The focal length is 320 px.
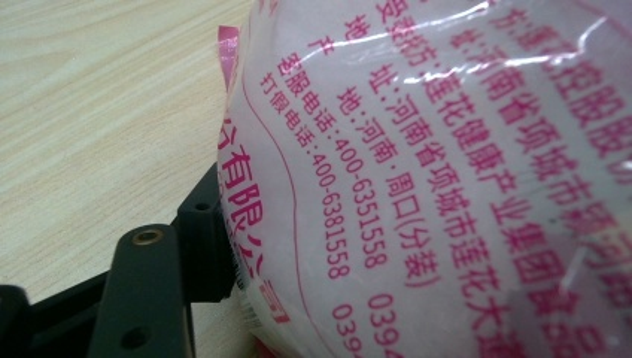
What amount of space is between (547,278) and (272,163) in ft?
0.161

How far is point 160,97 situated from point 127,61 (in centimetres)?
2.8

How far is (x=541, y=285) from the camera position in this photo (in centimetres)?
4.2

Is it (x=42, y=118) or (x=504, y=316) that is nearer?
(x=504, y=316)

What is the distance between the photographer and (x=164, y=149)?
0.124 metres

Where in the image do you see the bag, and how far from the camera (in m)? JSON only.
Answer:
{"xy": [449, 185], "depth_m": 0.050}

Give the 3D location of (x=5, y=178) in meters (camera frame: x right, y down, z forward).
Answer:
(-0.112, 0.000, 0.116)

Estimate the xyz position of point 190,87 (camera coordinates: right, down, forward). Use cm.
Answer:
(-5.4, -4.0, 13.9)

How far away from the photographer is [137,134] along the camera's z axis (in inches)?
4.98

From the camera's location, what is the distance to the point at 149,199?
115 millimetres

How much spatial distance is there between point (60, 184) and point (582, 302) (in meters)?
0.147

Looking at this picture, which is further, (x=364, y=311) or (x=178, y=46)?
(x=178, y=46)

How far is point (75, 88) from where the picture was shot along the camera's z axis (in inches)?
5.33

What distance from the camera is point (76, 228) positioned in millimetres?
108

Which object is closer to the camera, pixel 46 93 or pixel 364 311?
pixel 364 311

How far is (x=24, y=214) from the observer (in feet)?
0.361

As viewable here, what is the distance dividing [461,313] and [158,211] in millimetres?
102

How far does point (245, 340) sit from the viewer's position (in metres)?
0.096
